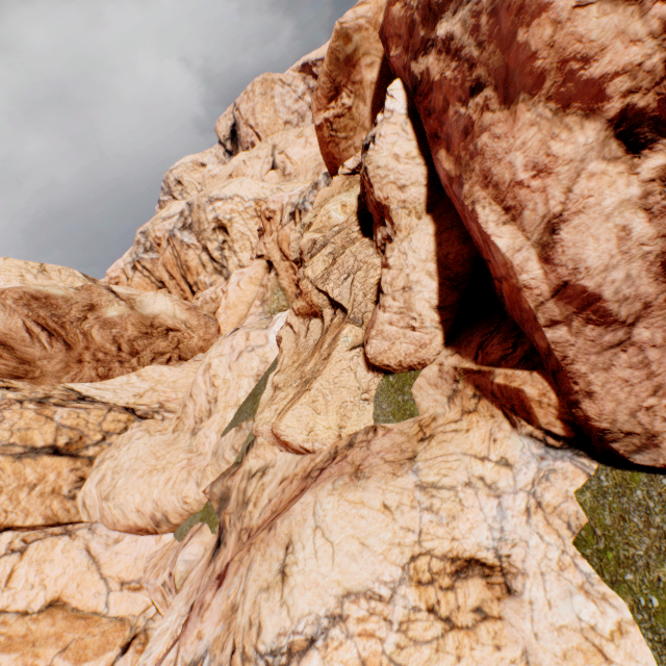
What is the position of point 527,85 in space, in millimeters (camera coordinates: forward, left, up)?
(3383, -1972, 2511)

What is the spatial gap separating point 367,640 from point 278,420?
4.44 metres

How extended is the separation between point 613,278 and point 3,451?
1839 centimetres

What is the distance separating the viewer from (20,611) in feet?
32.9

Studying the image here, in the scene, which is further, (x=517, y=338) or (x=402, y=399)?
(x=402, y=399)

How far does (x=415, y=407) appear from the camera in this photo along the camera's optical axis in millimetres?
5625

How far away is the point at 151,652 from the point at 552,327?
31.7 ft

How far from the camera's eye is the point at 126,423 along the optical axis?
16109mm

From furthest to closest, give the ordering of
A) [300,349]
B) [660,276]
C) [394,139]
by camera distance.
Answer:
[300,349]
[394,139]
[660,276]

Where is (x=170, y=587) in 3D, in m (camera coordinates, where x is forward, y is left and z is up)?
(8.91, 4.36, -6.80)

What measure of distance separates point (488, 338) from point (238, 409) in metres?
8.78

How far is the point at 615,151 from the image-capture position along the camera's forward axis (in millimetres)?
2883

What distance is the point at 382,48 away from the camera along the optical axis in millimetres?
7402

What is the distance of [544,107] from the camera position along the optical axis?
3.31m

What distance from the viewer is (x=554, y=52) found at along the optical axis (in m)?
3.15

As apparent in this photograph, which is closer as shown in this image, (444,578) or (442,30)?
(444,578)

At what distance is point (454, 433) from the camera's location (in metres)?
4.61

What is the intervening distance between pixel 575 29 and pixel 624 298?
2.45m

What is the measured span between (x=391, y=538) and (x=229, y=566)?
8.04 feet

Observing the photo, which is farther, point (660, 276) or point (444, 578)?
point (444, 578)

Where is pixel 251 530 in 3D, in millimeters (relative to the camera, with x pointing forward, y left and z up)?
(6203, 1522, -3673)

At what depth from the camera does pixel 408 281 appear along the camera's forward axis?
551cm

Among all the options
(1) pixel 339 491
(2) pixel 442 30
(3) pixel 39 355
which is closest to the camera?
(1) pixel 339 491
